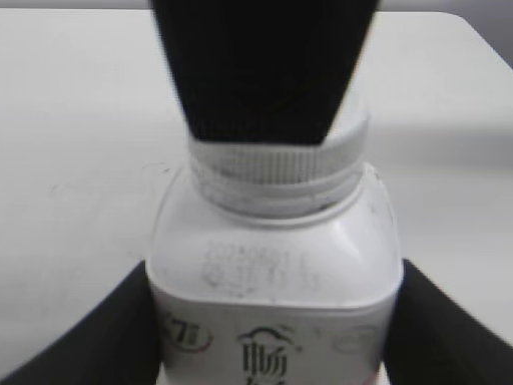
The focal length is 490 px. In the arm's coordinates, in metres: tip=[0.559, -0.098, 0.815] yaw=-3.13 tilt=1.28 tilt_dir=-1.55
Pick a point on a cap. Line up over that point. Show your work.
Cap: at (277, 173)
Going straight down, the gripper lands at: (273, 297)
Error right in the image ≈ 0.001 m
Error up in the image ≈ -0.002 m
Image right, in the arm's axes = (cos(yaw), sin(yaw)) = (cos(-3.13), sin(-3.13)) = (-1.000, -0.012)
Image up, in the arm's axes = (-sin(yaw), cos(yaw)) = (0.012, -1.000)
Move = error right × image right + error up × image up = 0.001 × (-1.000, -0.012) + (-0.002) × (0.012, -1.000) = (-0.001, 0.002) m
New position = tip + move = (0.559, -0.098) + (-0.001, 0.002) = (0.558, -0.096) m
Length of the move = √((-0.001)² + 0.002²) = 0.002 m
Lined up before moving (within 0.02 m)? 0.002 < 0.02, so yes
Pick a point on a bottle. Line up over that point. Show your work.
Bottle: at (273, 299)
Going straight down, the gripper lands at: (273, 297)
Error right in the image ≈ 0.000 m
Error up in the image ≈ -0.015 m
Image right, in the arm's axes = (cos(yaw), sin(yaw)) = (cos(-3.13), sin(-3.13)) = (-1.000, -0.012)
Image up, in the arm's axes = (-sin(yaw), cos(yaw)) = (0.012, -1.000)
Move = error right × image right + error up × image up = 0.000 × (-1.000, -0.012) + (-0.015) × (0.012, -1.000) = (0.000, 0.015) m
New position = tip + move = (0.559, -0.098) + (0.000, 0.015) = (0.559, -0.083) m
Length of the move = √(0.000² + 0.015²) = 0.015 m
Lined up before moving (within 0.02 m)? 0.015 < 0.02, so yes
